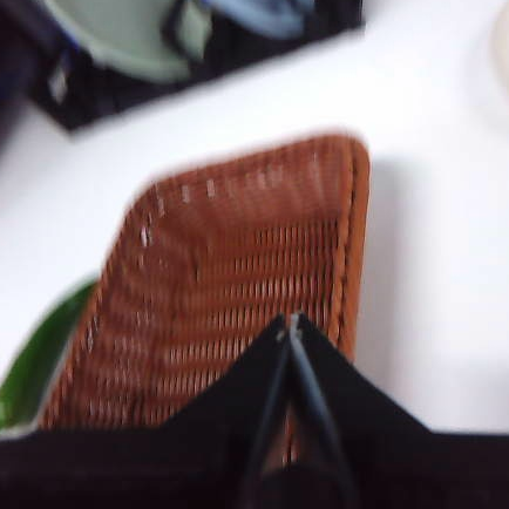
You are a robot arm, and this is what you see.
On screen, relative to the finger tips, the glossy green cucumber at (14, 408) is lower.
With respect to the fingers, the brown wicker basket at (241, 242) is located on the left.
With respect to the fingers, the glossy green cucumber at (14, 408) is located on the left.
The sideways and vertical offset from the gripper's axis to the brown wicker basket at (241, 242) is 4.0 centimetres left and 9.0 centimetres down.
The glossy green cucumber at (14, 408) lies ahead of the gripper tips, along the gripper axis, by 19.1 centimetres.
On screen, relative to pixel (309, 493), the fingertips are higher.
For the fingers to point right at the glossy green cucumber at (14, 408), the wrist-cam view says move down.
